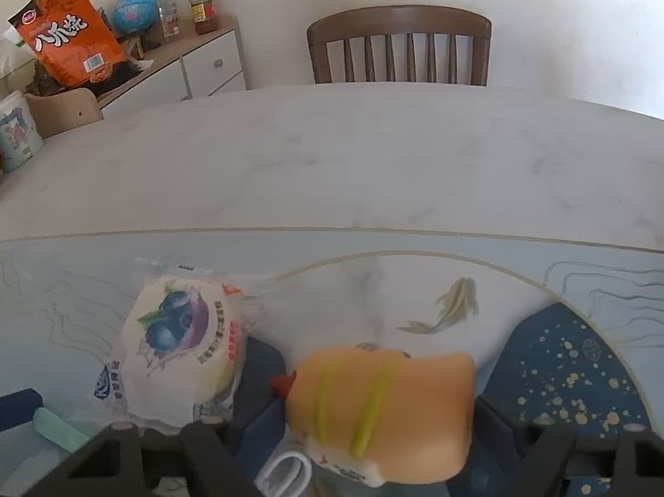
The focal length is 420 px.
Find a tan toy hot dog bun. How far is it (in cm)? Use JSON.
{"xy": [382, 415], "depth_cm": 11.5}
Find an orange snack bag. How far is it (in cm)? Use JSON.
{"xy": [98, 59], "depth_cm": 51.1}
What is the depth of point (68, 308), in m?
0.238
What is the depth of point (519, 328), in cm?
20.8
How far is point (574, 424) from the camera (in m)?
0.169
